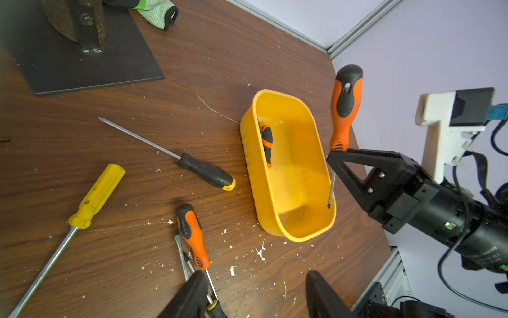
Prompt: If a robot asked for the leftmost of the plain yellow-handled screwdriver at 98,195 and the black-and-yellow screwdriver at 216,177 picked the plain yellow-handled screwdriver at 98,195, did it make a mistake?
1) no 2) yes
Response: 1

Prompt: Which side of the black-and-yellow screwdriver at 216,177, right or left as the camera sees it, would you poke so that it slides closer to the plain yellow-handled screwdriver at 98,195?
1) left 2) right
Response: 2

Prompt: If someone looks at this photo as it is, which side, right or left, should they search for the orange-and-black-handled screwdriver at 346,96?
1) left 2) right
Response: 2

